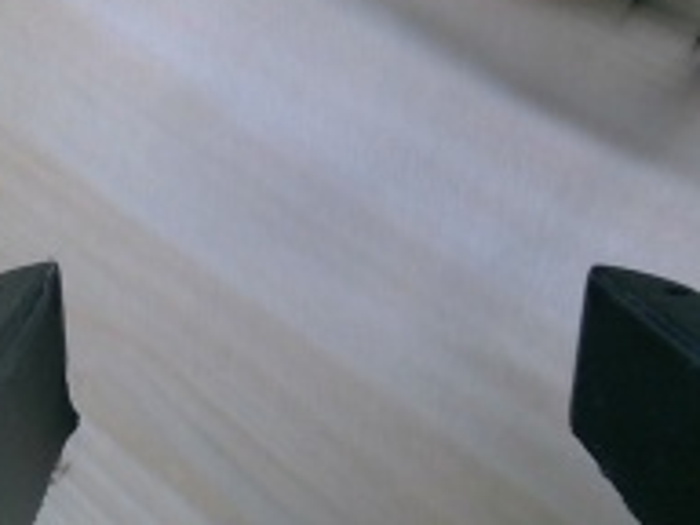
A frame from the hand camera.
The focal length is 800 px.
(1) Depth to the spot at [479, 27], please.
Solution: 6.4 inches.
(2) Kindly provide the distance between the spot at [176, 45] and the spot at [410, 442].
Solution: 3.9 inches.
(3) How much distance separates the camera from the spot at [176, 45]?
Solution: 6.8 inches.
(4) Find the distance between the spot at [67, 308] and the camera.
Solution: 6.5 inches.
